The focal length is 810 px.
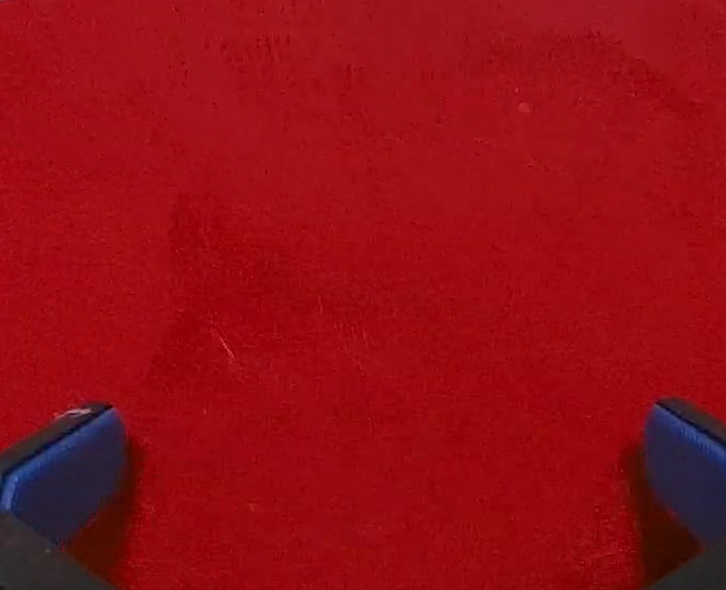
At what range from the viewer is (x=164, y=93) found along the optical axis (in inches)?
8.86

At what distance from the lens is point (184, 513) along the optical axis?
152 millimetres

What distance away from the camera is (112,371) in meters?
0.170

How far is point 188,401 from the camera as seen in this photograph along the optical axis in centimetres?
16.7

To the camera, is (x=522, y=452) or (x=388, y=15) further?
(x=388, y=15)

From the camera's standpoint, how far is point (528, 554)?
150mm

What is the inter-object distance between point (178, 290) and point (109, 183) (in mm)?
40

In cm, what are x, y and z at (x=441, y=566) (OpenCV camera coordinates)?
(1.5, 5.2, 14.8)

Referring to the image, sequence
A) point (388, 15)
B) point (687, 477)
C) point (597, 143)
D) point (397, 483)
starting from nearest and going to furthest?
point (687, 477) < point (397, 483) < point (597, 143) < point (388, 15)

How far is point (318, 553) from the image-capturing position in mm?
149

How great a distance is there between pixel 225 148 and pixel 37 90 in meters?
0.066

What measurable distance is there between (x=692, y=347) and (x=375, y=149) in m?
0.097

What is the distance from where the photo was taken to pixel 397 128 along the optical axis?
0.722 ft

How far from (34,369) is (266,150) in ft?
0.279

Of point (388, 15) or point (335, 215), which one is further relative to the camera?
point (388, 15)

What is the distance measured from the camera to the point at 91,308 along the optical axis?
179mm

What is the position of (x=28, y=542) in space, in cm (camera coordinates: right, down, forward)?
(-3.5, 2.6, 7.7)

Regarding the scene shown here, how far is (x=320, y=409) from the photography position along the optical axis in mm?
167

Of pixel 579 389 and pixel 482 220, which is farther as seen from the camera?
pixel 482 220

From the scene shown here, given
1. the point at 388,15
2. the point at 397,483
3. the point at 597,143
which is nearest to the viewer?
the point at 397,483

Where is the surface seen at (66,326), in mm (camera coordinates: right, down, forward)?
(-67, 8, 176)

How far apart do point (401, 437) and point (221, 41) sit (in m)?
0.144

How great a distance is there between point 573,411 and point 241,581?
7.8 centimetres
